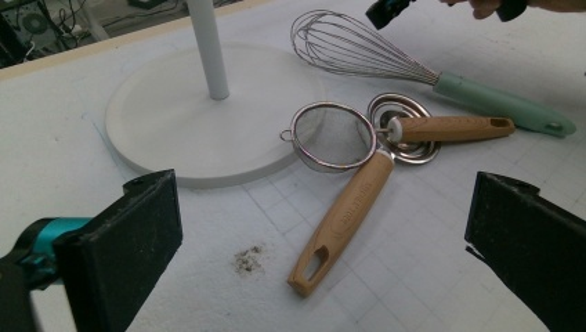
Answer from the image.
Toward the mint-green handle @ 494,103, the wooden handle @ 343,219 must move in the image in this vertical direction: up.
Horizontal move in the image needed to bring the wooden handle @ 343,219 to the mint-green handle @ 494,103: right.
